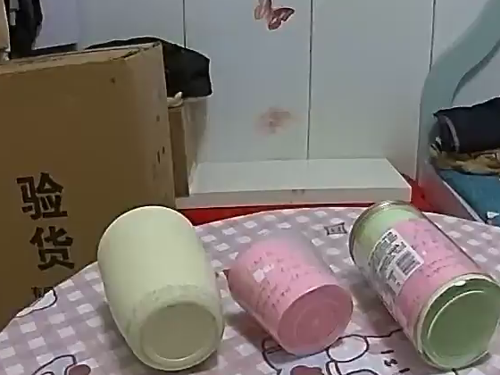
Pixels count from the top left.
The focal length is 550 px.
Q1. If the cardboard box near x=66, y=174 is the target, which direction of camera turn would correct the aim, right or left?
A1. left

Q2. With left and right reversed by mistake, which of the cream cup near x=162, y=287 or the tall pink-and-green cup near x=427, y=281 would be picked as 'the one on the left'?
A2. the tall pink-and-green cup

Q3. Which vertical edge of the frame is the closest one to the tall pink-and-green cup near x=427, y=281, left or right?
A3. right

